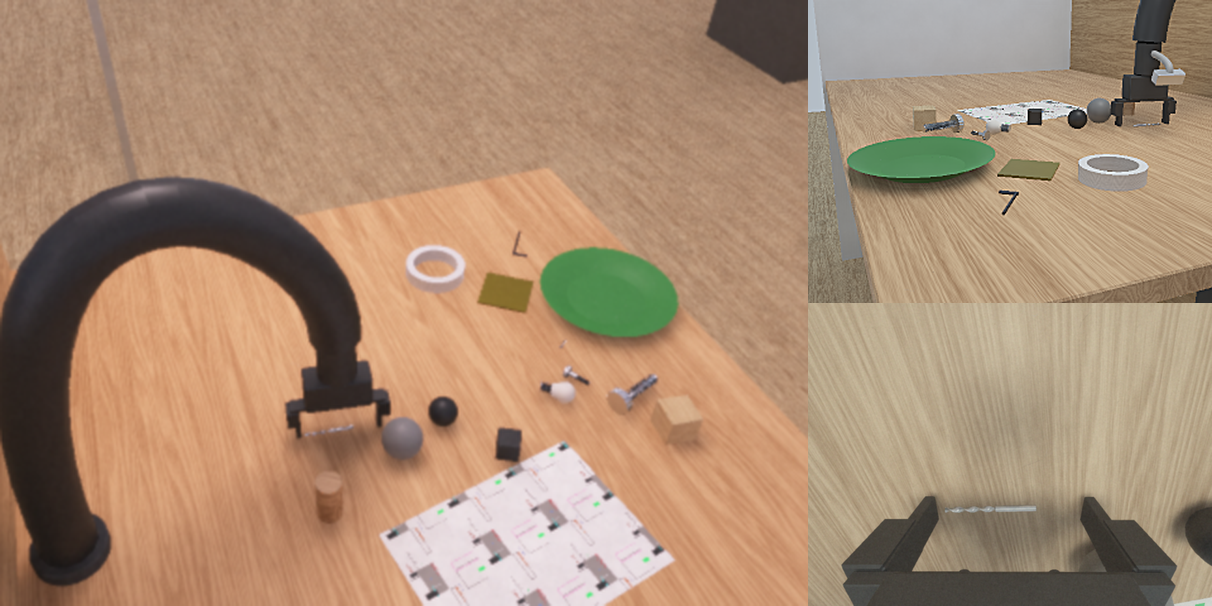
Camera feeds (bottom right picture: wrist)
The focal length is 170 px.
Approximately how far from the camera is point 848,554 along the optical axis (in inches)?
5.85

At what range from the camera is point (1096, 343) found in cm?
8.9

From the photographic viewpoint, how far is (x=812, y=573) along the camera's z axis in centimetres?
15.8

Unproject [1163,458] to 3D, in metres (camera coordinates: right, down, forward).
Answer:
(0.102, 0.003, 0.114)

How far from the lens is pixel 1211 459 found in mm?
114

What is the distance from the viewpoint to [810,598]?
0.172 m

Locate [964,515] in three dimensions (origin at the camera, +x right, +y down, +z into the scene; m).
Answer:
(-0.035, 0.047, 0.132)

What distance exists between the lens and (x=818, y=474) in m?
0.119

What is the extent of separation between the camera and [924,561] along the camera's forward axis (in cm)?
15.2

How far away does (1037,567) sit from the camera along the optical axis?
0.154 m

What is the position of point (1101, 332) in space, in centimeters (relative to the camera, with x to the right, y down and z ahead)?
(4.7, -6.3, 8.8)

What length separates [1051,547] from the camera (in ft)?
0.475
